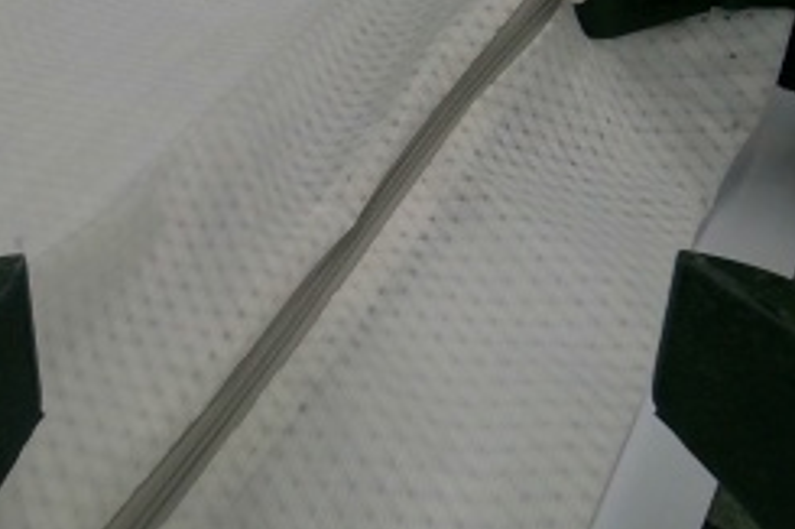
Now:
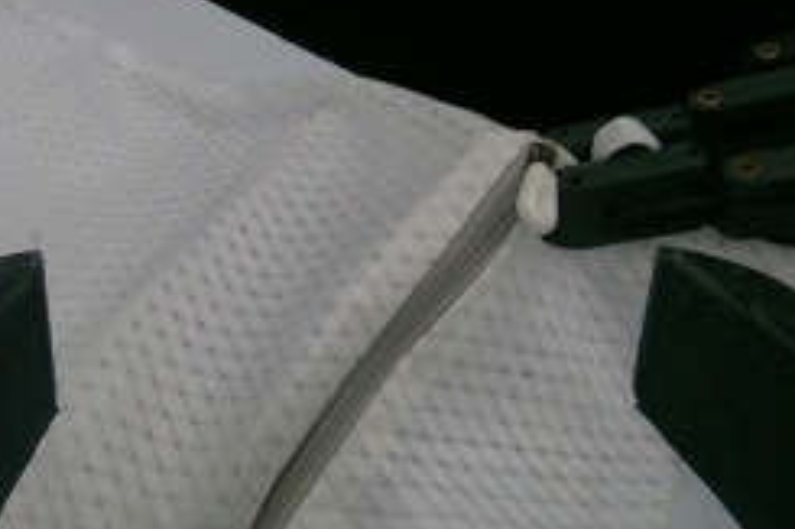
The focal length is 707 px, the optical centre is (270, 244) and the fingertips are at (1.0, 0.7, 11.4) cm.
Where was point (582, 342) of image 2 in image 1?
[616, 113]
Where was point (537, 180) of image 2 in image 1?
out of view
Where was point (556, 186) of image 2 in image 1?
out of view
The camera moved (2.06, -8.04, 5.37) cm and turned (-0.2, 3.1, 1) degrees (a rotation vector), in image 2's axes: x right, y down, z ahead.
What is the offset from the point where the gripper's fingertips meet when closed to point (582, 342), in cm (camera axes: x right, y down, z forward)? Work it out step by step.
Same point in image 1: (616, 113)
Lens distortion: small
Corrected for the turn = (616, 113) rotated by (0.2, -3.1, -1) degrees = (568, 108)
Parallax in y = 108 - 342 = -234 px
Pixels from centre = 108 - 244 = -136 px
Depth = (focal length * move down - pixels from centre * move ahead) / parallax = (707 * (-8.04) - (-136) * 5.37) / (-234) = (-5684.28 - (-730.32)) / (-234) = -4953.96 / (-234) = 21.2 cm
Right of the camera = (x - centre x) * depth / focal length = (582 - 270) * 21.2 / 707 = 9.4 cm
Down from the camera = (y - centre y) * depth / focal length = (342 - 244) * 21.2 / 707 = 2.9 cm
Offset = (right, down, depth) - fingertips = (9.4, 2.9, 21.2) - (1.0, 0.7, 11.4) = (8.4, 2.2, 9.8) cm
Between the fingers? no
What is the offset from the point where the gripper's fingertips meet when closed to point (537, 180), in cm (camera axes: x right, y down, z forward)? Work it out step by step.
Same point in image 1: out of view, so can't triangulate
Depth by eye: about 18.0 cm
Right of the camera = (x - centre x) * depth / focal length = (537 - 270) * 18.0 / 707 = 6.8 cm
Down from the camera = (y - centre y) * depth / focal length = (180 - 244) * 18.0 / 707 = -1.6 cm
Offset = (right, down, depth) - fingertips = (6.8, -1.6, 18.0) - (1.0, 0.7, 11.4) = (5.8, -2.3, 6.6) cm
Between the fingers? no
